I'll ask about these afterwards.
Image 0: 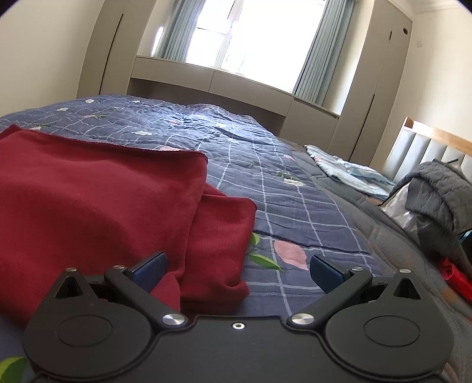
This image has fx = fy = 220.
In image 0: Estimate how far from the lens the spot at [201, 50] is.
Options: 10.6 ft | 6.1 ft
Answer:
6.1 ft
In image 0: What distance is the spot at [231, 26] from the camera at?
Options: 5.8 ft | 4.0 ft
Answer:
5.8 ft
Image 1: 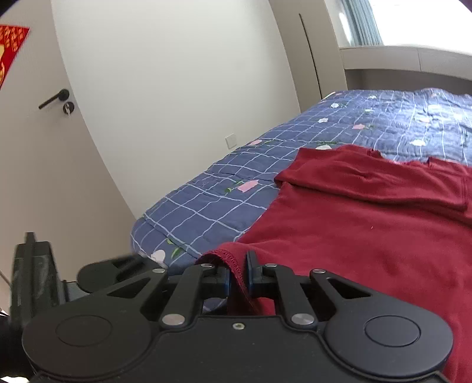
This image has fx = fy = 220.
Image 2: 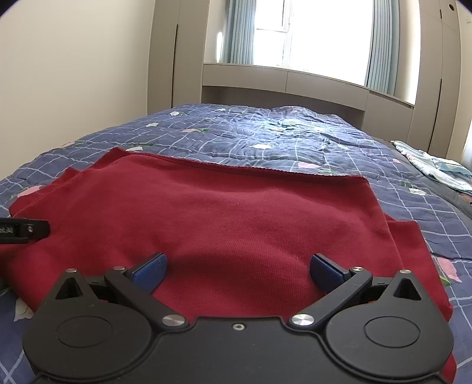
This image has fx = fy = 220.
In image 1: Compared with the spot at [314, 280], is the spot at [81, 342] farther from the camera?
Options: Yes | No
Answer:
No
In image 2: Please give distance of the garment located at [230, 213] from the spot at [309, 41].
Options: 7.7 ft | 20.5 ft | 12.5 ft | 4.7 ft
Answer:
7.7 ft
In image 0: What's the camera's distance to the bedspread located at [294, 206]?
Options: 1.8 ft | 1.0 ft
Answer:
1.0 ft
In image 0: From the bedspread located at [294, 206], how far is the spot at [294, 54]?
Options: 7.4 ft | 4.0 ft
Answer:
7.4 ft
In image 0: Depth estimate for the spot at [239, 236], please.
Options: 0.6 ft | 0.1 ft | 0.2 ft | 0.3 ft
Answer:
0.6 ft
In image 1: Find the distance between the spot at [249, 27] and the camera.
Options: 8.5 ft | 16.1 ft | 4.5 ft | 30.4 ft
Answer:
4.5 ft
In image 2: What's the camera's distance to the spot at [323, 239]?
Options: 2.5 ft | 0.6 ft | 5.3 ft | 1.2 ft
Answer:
0.6 ft
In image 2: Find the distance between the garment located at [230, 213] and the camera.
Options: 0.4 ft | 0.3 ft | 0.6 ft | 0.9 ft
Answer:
0.6 ft
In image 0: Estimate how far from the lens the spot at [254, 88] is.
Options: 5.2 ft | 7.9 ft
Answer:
5.2 ft
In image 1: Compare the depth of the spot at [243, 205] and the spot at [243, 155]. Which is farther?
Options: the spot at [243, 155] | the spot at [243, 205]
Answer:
the spot at [243, 155]
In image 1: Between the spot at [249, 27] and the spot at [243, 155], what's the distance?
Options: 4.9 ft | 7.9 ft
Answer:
4.9 ft
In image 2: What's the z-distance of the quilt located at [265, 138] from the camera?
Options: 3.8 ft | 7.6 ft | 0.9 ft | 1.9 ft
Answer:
1.9 ft
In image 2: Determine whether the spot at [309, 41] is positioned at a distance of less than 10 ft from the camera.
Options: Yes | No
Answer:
Yes
